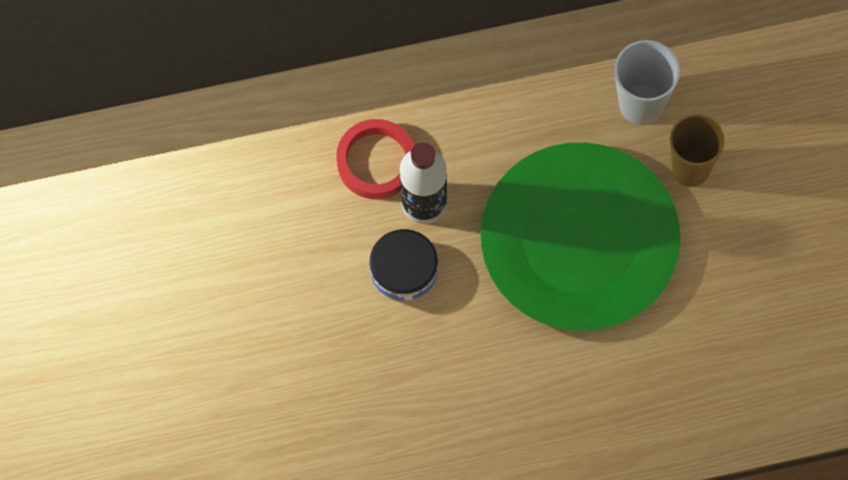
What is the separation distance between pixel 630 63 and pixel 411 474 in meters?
0.583

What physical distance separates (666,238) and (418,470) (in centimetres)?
42.6

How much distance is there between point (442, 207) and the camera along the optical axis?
3699mm

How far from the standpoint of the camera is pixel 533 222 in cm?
371.7

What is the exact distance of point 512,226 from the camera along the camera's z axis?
371.1 centimetres

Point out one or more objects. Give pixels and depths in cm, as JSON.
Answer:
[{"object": "bottle", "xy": [423, 184], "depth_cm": 360.0}, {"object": "plate", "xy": [580, 236], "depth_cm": 371.1}]

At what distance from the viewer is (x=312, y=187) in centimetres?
373.9

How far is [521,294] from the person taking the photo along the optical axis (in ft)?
12.064

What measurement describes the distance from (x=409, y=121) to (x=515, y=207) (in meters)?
0.179

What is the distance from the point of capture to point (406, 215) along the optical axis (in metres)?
3.724

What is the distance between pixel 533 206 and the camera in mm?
3724

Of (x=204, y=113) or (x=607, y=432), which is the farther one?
(x=204, y=113)

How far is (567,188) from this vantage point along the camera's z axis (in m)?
3.732

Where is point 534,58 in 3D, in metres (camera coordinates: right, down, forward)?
(0.168, -0.276, 4.530)

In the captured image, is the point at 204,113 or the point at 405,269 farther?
the point at 204,113

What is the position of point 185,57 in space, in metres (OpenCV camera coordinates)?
(-0.352, -0.270, 4.395)

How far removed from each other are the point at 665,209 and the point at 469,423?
0.367 metres
